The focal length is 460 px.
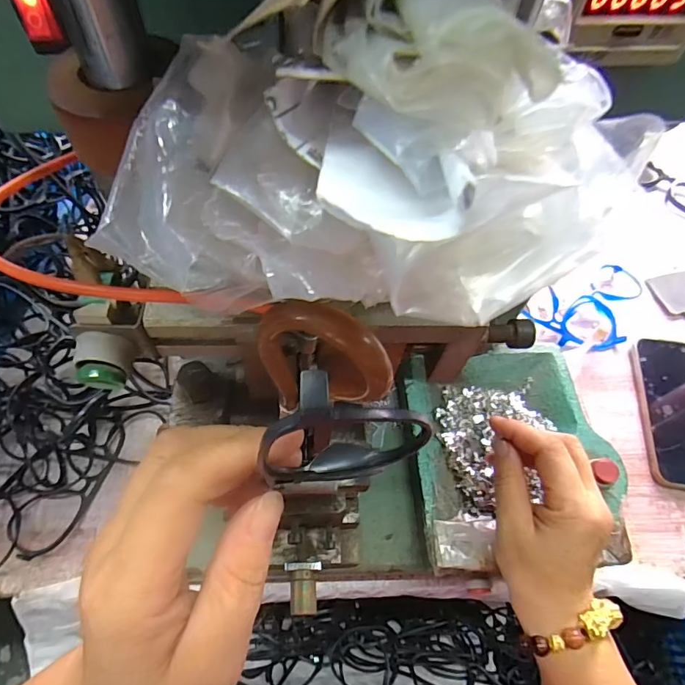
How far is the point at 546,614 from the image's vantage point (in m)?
0.285

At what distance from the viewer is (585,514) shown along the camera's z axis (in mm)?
278

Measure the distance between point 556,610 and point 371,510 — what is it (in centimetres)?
14.2

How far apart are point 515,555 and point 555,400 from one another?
16.1cm

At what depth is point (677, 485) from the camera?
43.9cm

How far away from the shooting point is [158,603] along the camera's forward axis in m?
0.136

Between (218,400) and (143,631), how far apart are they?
0.422ft

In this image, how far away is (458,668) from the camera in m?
0.474

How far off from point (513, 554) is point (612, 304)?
35.4cm

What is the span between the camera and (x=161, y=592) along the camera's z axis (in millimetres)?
136

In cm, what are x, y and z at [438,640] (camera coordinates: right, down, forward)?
(10.3, 33.0, 48.4)

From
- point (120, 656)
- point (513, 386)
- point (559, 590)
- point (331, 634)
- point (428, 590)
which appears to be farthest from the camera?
point (331, 634)

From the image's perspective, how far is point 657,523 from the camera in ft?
1.386

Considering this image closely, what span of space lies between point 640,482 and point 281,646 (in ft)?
1.323

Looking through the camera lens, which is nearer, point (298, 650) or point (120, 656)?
point (120, 656)

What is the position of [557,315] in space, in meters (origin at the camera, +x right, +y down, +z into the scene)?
(0.233, -0.025, 0.520)

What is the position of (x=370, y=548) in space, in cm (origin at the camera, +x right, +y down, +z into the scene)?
(2.1, 16.4, 34.9)

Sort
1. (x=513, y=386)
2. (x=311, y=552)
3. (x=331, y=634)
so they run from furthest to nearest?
(x=331, y=634), (x=513, y=386), (x=311, y=552)

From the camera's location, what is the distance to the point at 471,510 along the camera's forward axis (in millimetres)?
356

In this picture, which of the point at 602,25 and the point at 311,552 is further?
the point at 311,552

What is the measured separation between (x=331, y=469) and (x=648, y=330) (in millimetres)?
500

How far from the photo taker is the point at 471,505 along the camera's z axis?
0.359 meters
